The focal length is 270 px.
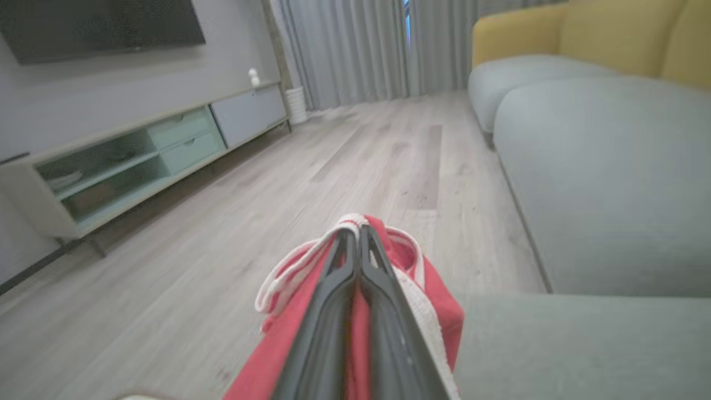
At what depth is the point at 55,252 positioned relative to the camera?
1.32 meters

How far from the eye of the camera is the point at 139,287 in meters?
1.01

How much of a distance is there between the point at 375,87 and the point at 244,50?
149.2 cm

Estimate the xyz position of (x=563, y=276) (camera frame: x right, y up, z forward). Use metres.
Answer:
(0.400, -0.124, 0.513)

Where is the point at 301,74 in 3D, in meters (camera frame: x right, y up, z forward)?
(-0.684, 1.741, 3.404)

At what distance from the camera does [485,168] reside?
131.6cm

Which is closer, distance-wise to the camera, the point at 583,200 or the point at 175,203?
the point at 583,200

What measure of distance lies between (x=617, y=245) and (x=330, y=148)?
1.83 m

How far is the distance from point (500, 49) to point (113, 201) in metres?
2.79

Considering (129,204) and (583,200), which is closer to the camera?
(583,200)

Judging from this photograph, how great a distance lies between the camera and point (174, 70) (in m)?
1.91

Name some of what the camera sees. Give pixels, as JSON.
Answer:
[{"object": "red-and-white garment", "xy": [445, 323]}]

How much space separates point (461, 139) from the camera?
5.587 ft

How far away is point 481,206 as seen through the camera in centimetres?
104.8

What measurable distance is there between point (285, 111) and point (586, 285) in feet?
8.67

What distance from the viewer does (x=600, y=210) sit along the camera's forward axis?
0.43 metres

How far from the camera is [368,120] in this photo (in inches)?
100.34

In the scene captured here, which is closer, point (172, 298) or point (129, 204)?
point (172, 298)
